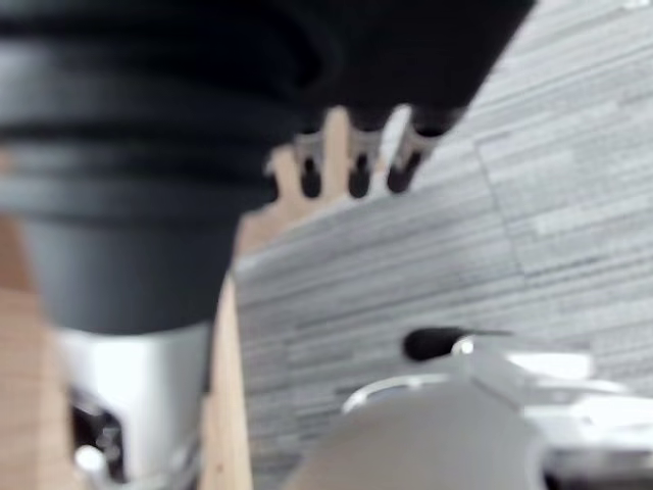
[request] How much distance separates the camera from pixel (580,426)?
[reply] 0.135m
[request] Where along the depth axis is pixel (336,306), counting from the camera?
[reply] 0.654m
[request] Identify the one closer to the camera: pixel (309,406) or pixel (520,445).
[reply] Pixel (520,445)
